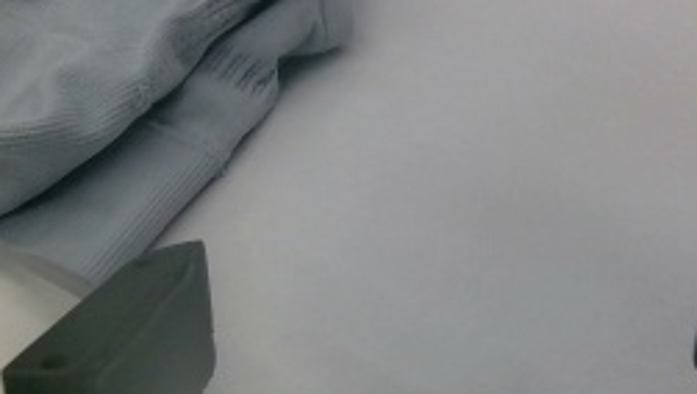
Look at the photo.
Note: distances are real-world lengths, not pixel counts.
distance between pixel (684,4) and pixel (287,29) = 0.16 metres
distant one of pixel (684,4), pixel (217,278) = pixel (684,4)
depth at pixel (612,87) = 0.21 metres
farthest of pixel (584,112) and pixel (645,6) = pixel (645,6)
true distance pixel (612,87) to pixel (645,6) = 0.06 metres
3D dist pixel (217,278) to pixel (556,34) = 0.16 metres
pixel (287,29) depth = 0.22 metres
